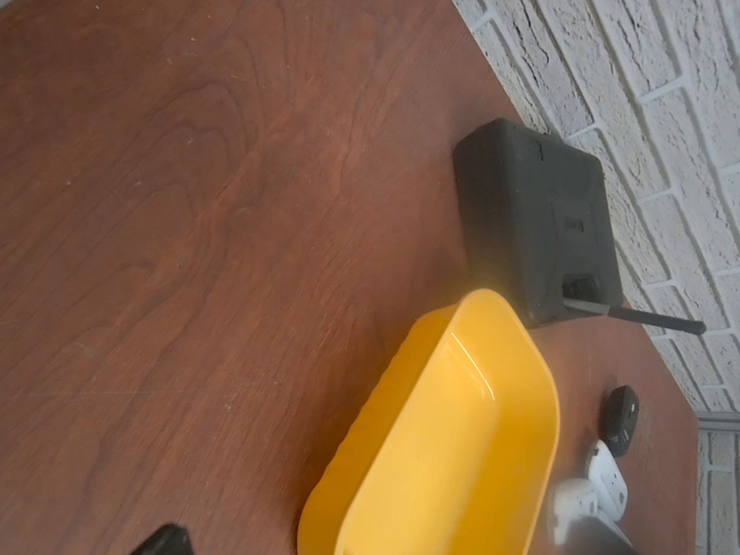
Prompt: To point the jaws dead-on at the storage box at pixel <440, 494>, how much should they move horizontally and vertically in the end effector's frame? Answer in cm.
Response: right by 4.8 cm and down by 20.2 cm

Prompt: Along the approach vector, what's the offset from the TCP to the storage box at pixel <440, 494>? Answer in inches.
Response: roughly 6.9 in

